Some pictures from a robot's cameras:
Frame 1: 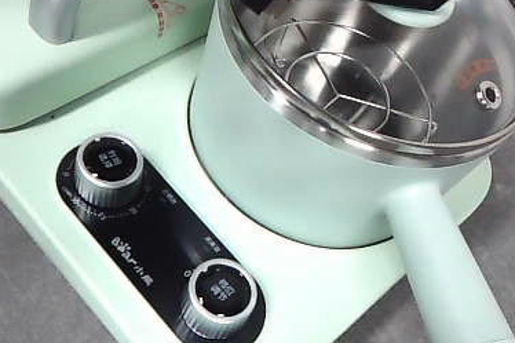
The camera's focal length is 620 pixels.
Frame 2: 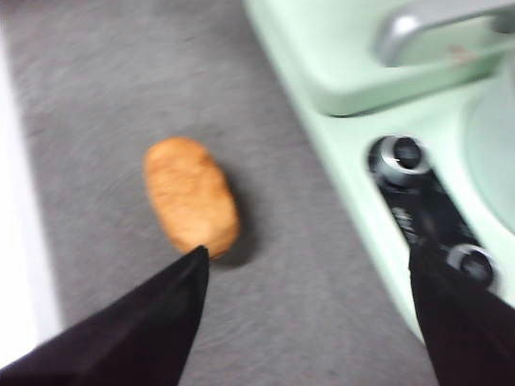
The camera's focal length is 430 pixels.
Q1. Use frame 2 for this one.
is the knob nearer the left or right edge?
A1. right

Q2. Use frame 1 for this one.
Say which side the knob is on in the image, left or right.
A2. left

